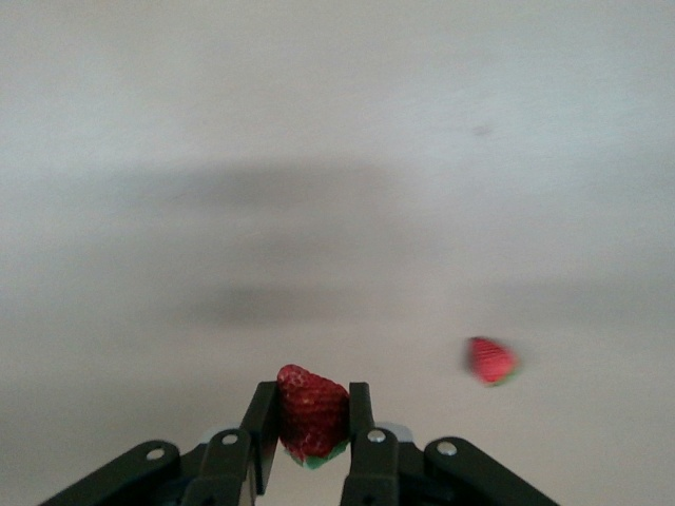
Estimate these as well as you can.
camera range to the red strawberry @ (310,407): 14.6 centimetres
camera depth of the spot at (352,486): 8.9 centimetres
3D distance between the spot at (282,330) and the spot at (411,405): 12.4 centimetres
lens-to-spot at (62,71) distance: 29.2 centimetres
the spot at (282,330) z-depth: 32.9 centimetres
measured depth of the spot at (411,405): 33.7 centimetres
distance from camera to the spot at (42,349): 35.3 centimetres
